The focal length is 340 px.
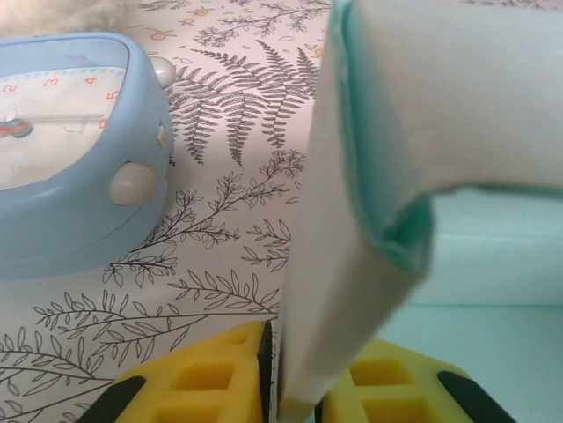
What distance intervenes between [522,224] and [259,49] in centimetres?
18.8

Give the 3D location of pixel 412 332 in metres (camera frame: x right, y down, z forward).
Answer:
(0.045, 0.043, 0.121)

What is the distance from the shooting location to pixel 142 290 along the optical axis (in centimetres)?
12.3

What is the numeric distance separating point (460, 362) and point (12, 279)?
0.506 feet

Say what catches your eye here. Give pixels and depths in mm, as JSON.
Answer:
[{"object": "blue alarm clock", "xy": [62, 150], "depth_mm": 111}]

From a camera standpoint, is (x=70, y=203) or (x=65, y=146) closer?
(x=70, y=203)

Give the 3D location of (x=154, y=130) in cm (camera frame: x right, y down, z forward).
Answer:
(-4.5, -2.8, 11.7)

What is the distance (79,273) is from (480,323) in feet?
0.486

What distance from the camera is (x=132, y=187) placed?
0.099 meters

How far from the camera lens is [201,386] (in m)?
0.072

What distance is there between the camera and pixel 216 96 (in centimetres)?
18.9

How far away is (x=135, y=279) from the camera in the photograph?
0.410ft

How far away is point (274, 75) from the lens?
205mm

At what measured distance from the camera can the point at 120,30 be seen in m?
0.164

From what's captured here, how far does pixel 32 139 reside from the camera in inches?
4.54

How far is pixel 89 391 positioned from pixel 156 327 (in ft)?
0.084

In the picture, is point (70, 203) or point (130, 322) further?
point (130, 322)

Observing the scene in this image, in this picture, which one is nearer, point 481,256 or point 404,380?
point 404,380
